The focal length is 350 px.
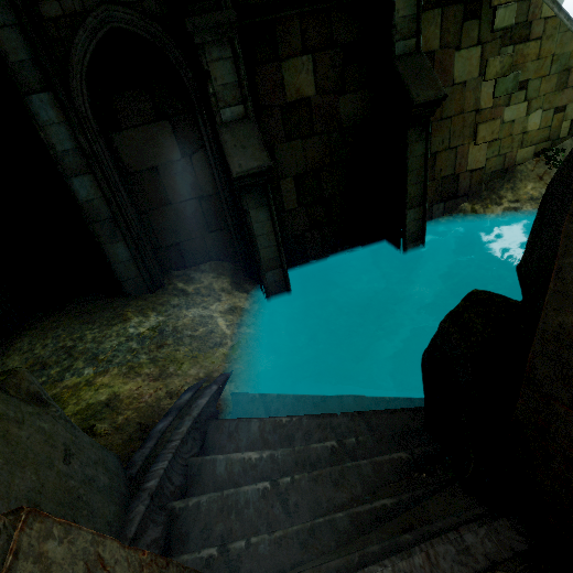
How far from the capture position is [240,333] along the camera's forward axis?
22.1ft

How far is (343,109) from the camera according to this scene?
7.23 m

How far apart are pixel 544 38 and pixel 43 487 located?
11390 millimetres

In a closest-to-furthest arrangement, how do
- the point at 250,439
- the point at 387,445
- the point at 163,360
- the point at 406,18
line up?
the point at 387,445
the point at 250,439
the point at 163,360
the point at 406,18

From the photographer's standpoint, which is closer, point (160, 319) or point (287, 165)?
point (160, 319)

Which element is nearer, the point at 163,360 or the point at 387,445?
the point at 387,445

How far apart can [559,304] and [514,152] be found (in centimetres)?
969

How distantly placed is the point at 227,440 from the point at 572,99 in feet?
36.1

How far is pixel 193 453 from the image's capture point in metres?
4.14

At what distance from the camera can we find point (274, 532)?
2.65 meters

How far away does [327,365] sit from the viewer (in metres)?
6.23

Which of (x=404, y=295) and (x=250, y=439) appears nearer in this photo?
(x=250, y=439)

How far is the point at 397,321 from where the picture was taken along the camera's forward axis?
7.09m

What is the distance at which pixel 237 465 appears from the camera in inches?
150

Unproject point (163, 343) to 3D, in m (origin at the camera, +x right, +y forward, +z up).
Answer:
(-2.22, 6.26, -1.04)

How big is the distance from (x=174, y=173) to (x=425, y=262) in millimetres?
5895

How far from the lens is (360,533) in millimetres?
2529

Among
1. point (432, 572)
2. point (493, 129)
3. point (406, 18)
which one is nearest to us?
point (432, 572)

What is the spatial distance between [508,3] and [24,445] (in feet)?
34.2

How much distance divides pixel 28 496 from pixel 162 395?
3.05 metres

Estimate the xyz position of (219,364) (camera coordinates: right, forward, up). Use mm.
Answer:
(-1158, 6003, -1355)

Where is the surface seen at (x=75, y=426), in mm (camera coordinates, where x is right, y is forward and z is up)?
(-1928, 3122, -1288)

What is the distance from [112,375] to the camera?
5476 millimetres
